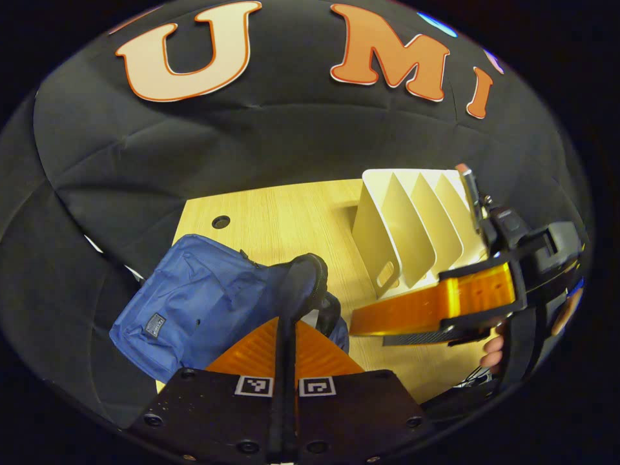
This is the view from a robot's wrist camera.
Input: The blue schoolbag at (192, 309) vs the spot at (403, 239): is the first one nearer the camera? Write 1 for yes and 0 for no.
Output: 1
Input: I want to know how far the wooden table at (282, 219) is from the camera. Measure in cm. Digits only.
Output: 59.6
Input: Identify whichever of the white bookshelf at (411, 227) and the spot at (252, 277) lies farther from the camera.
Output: white bookshelf at (411, 227)
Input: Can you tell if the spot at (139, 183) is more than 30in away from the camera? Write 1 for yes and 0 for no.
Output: 0
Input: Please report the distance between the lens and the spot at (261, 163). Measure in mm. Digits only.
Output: 563
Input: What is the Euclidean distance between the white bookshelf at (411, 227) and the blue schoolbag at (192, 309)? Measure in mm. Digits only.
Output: 481
